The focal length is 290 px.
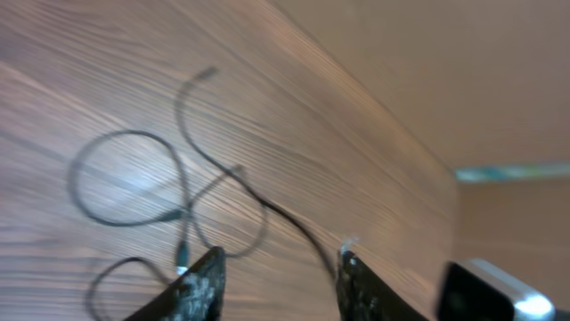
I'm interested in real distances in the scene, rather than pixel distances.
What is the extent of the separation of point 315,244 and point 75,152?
1.409 feet

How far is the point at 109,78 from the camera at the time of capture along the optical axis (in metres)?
0.395

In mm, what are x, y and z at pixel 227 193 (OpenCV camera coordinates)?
(-97, 54, 479)

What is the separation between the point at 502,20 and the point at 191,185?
1.943ft

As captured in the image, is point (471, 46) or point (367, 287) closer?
point (367, 287)

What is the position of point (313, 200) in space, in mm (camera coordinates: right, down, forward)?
(57, 79, 591)

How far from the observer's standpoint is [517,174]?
0.875 metres

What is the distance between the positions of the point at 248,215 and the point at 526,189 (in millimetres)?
844

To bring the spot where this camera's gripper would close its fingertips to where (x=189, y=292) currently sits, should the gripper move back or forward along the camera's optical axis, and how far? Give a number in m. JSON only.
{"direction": "back", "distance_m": 0.031}

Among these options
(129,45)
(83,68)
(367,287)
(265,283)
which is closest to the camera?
(367,287)

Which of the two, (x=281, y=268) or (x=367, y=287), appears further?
(x=281, y=268)

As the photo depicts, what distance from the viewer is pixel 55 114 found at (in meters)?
0.354

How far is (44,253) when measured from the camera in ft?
1.087

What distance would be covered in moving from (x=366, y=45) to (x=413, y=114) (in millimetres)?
260

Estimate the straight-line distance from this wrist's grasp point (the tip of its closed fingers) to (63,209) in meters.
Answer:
0.369

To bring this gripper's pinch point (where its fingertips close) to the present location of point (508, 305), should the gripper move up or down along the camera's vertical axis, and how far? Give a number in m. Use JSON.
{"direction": "down", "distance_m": 0.036}

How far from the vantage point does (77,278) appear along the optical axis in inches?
13.66

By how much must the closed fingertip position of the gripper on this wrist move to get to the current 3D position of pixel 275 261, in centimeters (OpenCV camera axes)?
(-1.8, 14.6, 42.2)

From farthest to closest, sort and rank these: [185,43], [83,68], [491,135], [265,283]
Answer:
[491,135], [265,283], [185,43], [83,68]

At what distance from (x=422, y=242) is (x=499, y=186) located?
1.075 ft

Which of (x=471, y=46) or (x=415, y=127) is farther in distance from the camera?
(x=415, y=127)

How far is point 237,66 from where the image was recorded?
0.521 meters

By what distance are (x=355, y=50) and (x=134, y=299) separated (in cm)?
62.1

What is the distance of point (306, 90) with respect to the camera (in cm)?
62.0

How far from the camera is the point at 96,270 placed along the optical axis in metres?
0.359

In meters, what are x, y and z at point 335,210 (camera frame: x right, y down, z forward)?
(0.106, 0.107, 0.624)

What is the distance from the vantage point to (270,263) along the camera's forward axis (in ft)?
1.675
